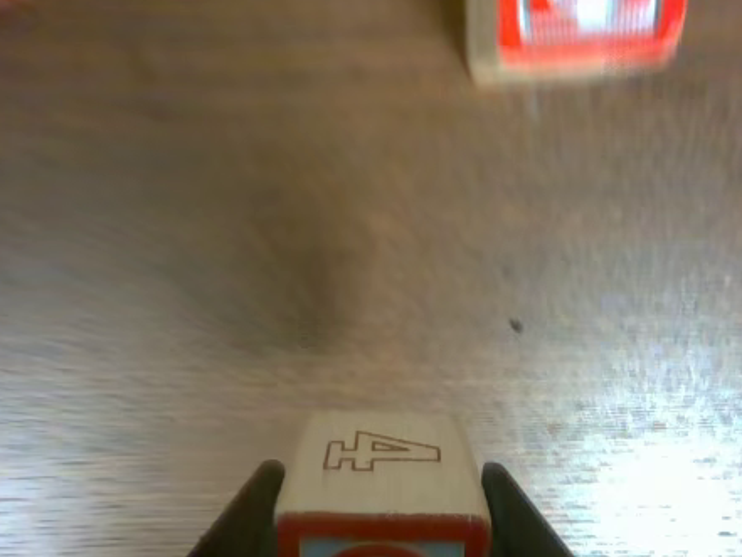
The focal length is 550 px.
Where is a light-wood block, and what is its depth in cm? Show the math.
Pixel: (382, 519)
Endpoints: (278, 504), (485, 504)
Size in the image = 485 − 278 = 207 px
Physical size ≈ 2.6 cm
Distance = focal length × physical size / size in the image = 550 × 2.6 / 207 = 6.9 cm
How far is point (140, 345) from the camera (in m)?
0.125
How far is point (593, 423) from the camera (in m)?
0.133
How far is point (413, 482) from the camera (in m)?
0.072
